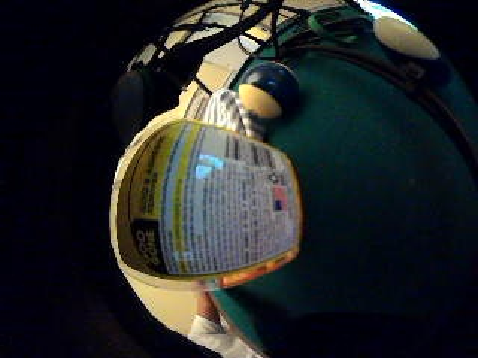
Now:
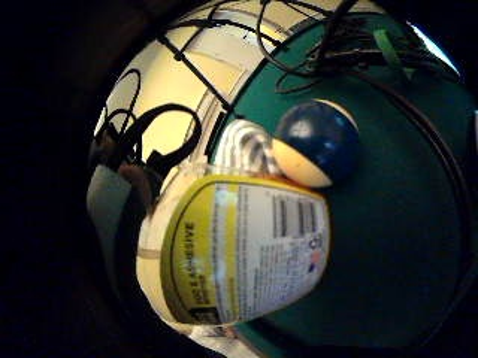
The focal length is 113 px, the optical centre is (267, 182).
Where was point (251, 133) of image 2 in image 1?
[230, 93]
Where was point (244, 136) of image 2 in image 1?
[222, 94]
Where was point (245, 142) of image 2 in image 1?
[223, 97]
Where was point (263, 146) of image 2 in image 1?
[237, 99]
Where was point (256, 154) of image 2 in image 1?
[232, 103]
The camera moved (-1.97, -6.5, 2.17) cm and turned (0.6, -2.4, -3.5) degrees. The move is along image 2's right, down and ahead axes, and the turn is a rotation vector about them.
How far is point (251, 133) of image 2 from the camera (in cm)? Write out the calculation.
Same point in image 1: (230, 93)
Lens distortion: too large to triangulate
Depth ~ 8.3 cm
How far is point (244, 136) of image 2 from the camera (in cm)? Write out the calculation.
Same point in image 1: (222, 94)
Lens distortion: too large to triangulate
Depth ~ 8.2 cm
